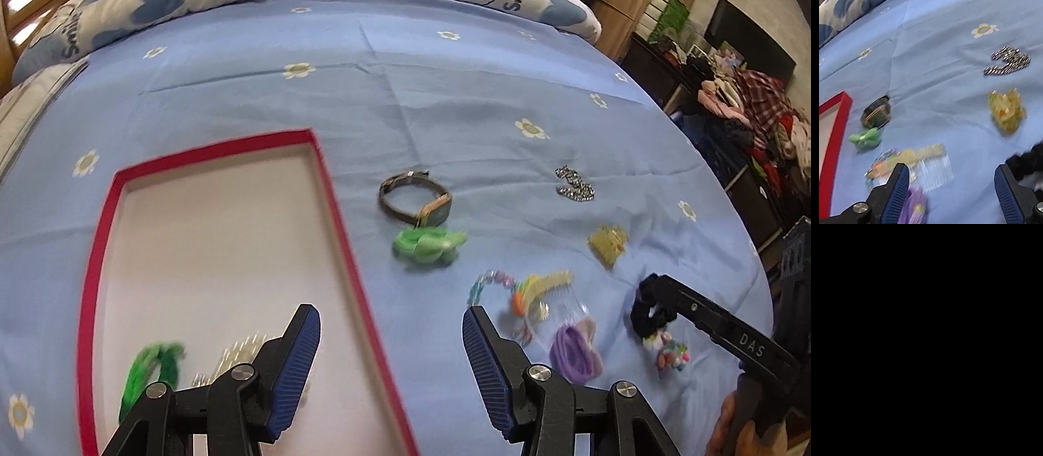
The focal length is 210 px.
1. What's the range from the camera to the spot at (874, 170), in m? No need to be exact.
0.22
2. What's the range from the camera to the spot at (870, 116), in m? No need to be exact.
0.30
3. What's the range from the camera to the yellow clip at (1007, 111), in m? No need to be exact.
0.18
